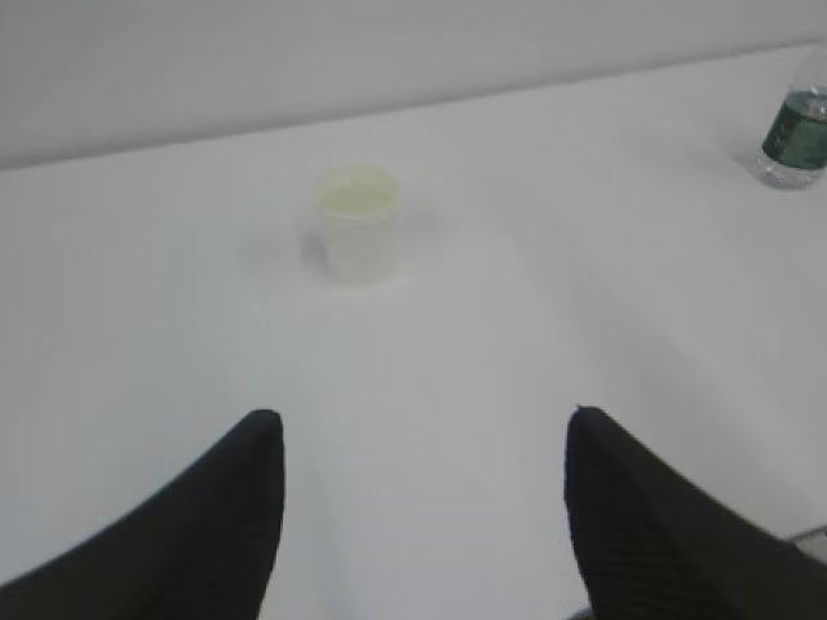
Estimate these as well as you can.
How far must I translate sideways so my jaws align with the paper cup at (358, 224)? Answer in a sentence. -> Measured left/right from the fingertips, the paper cup at (358, 224) sits 4.7 centimeters left.
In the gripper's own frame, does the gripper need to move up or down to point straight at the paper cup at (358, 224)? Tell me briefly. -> Move the gripper down.
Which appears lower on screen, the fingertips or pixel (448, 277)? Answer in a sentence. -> In the picture, the fingertips appear lower than pixel (448, 277).
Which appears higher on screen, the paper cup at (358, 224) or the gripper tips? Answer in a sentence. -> In the photo, the paper cup at (358, 224) appears higher than the gripper tips.
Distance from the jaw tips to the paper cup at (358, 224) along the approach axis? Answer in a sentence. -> The approach depth from the fingertips to the paper cup at (358, 224) is about 36.6 centimeters.
